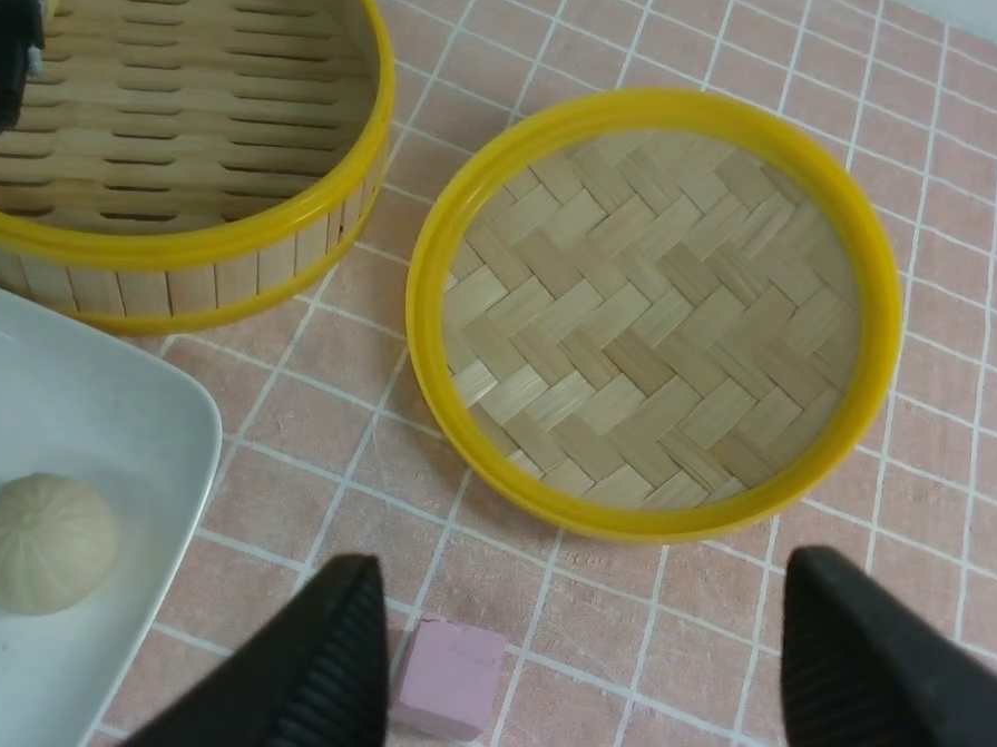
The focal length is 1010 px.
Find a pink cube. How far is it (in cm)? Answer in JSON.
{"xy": [442, 706], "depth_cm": 37.2}
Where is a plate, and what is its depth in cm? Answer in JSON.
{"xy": [26, 397], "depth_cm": 41.9}
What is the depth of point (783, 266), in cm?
48.5
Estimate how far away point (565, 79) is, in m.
0.586
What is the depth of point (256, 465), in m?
0.435
